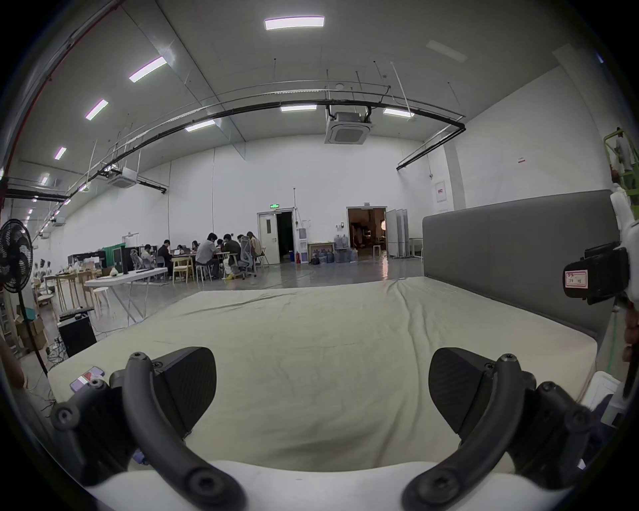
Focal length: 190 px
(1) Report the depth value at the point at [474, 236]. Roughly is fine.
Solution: Estimated at 85 centimeters.
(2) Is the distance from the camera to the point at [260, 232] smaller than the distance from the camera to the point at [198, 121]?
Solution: No.
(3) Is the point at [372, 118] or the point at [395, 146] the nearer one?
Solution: It's the point at [372, 118].
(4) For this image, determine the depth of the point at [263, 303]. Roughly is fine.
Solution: 108 centimeters, roughly.
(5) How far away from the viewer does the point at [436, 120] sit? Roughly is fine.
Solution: 518 centimeters or so.
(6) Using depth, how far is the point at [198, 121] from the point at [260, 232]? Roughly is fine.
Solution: Best guess: 473 centimeters.
